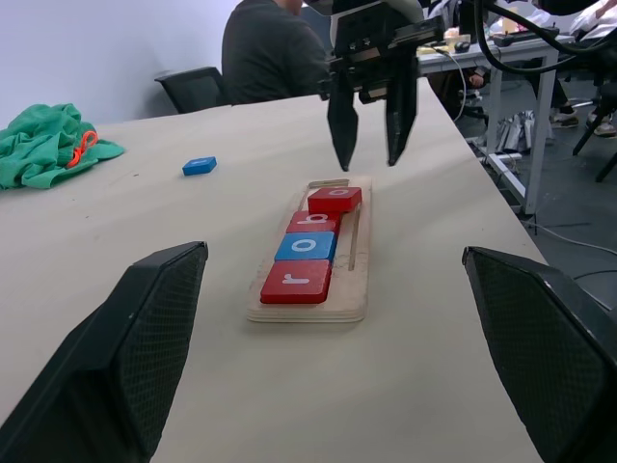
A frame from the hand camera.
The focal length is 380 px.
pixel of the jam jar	No jam jar in this image
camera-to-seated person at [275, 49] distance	100.1cm
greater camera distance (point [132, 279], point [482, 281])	Point [482, 281]
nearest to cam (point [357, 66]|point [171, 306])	Point [171, 306]
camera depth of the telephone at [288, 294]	Telephone not found
